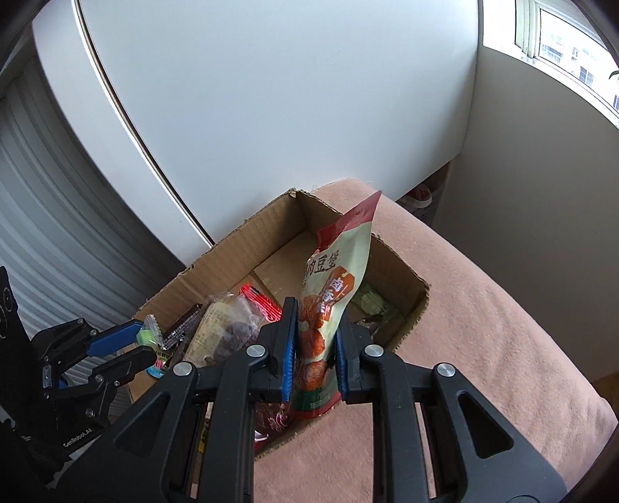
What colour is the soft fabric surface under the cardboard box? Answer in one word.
Pink
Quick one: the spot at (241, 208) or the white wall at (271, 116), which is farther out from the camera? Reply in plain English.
It would be the spot at (241, 208).
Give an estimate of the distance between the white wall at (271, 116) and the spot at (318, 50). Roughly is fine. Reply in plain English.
Just about 86 mm.
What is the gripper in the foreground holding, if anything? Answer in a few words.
A tall printed food packet
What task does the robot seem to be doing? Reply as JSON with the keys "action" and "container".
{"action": "moving a packet into or out of a container", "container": "cardboard box"}
